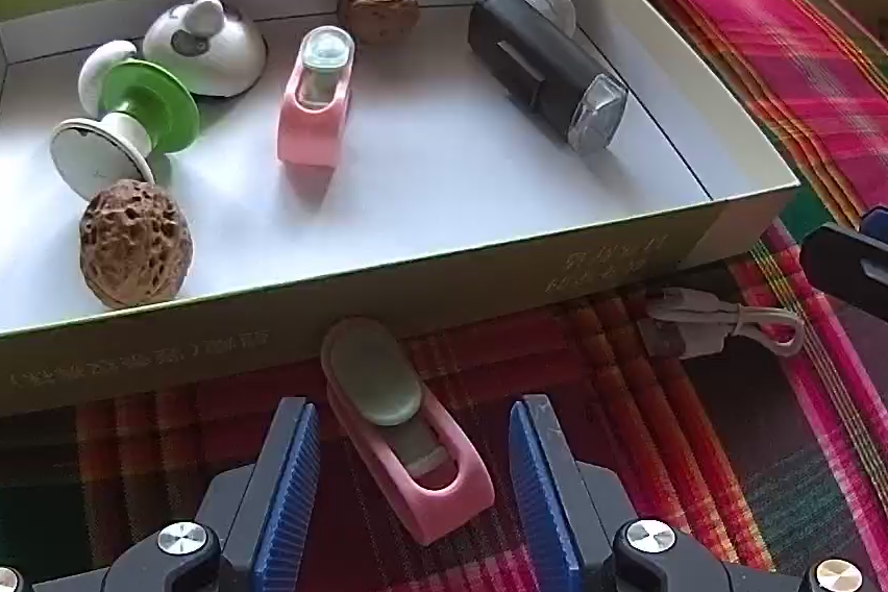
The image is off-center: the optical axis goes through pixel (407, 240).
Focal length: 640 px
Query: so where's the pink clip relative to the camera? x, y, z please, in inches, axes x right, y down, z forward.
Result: (0.0, 1.5, 5.0)
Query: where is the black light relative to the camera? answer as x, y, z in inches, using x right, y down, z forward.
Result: (1.7, -2.4, 8.0)
